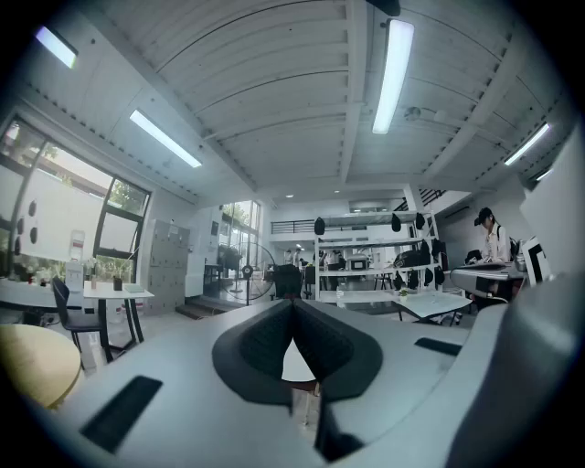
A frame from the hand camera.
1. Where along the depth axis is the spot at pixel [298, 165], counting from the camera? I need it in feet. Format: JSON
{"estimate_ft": 8.9}
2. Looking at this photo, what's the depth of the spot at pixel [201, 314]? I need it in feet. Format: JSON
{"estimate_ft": 7.8}
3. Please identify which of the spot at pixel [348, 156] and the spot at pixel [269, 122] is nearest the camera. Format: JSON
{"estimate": "spot at pixel [269, 122]"}
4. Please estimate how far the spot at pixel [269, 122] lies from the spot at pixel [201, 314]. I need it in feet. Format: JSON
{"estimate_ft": 12.4}
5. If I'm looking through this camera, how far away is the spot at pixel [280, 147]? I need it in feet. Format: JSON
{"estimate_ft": 7.4}
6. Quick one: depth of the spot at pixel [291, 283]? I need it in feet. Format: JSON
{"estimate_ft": 8.7}
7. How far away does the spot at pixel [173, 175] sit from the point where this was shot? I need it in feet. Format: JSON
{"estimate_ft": 8.9}
